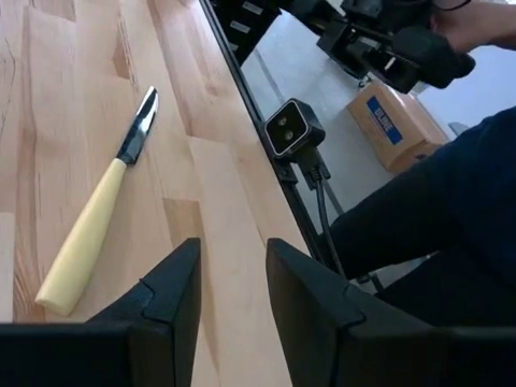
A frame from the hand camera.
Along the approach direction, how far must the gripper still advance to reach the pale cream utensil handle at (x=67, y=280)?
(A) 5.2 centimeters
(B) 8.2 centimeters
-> (A)
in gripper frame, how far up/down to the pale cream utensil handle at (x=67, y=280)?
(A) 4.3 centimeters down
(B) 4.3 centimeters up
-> (A)
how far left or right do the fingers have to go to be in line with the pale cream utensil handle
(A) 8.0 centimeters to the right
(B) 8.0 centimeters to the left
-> (B)
